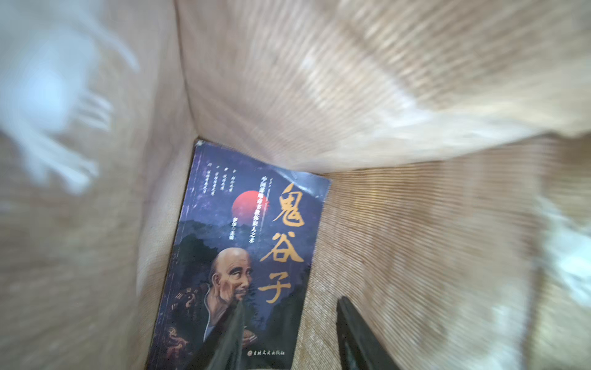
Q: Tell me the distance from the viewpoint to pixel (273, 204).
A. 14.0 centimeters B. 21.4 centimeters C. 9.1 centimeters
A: B
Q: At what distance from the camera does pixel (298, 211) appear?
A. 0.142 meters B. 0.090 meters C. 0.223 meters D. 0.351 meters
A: C
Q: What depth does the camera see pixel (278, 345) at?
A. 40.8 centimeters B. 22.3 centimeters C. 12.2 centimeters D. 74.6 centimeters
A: B
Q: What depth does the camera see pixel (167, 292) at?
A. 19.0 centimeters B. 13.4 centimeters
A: A
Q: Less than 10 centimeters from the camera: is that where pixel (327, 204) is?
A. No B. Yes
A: A
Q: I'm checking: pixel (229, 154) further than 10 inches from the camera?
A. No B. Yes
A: A
